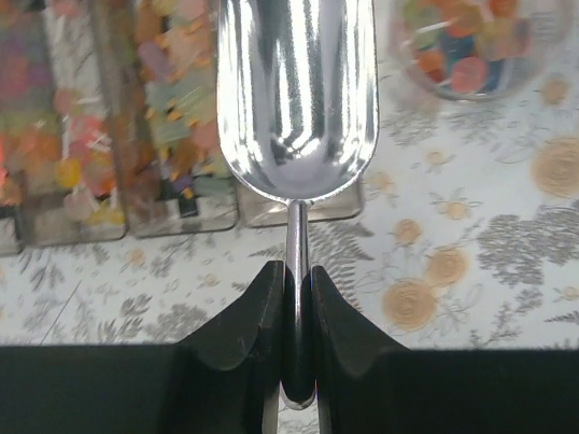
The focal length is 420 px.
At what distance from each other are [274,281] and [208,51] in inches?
9.35

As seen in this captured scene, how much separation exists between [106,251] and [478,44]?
31.9cm

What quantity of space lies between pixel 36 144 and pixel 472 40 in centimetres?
33.1

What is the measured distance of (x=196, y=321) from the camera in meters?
0.355

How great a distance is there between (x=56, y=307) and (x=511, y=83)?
410mm

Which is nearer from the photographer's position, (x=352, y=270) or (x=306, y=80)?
(x=306, y=80)

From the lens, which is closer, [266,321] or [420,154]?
[266,321]

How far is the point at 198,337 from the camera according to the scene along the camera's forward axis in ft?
0.274

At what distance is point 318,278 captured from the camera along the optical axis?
0.127 metres

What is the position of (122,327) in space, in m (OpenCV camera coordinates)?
(-0.145, 0.096, 0.368)

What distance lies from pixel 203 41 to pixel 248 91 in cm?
21.2

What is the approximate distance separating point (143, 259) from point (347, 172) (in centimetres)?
27.5

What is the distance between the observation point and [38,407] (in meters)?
0.032

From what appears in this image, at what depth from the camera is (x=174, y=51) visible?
1.022 feet

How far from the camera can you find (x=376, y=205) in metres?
0.316

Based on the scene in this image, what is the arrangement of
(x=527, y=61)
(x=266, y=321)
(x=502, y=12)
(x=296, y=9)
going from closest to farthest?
(x=266, y=321) → (x=296, y=9) → (x=502, y=12) → (x=527, y=61)

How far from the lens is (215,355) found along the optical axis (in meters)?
0.072

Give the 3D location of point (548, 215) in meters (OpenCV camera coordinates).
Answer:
(0.186, -0.001, 0.296)

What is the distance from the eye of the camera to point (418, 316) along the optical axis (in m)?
0.323

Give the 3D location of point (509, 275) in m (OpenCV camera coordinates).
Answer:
(0.163, 0.043, 0.307)

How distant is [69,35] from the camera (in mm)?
336

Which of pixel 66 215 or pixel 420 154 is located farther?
pixel 66 215

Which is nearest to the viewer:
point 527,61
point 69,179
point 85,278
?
point 527,61
